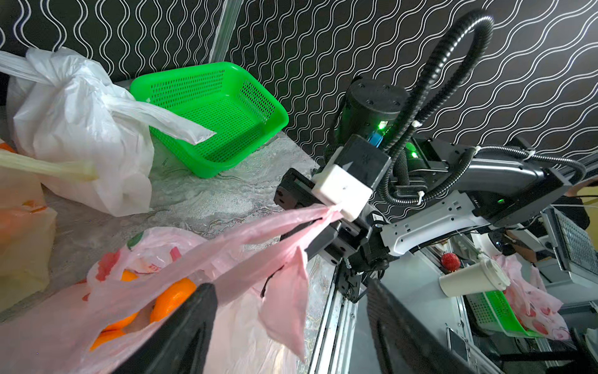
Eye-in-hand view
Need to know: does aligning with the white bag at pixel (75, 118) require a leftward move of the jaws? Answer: Yes
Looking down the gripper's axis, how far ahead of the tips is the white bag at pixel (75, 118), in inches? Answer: 8.1
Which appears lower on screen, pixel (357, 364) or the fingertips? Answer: Pixel (357, 364)
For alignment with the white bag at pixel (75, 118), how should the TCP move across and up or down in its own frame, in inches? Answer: left by 10.9 / up by 1.2
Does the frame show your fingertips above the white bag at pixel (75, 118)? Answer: No
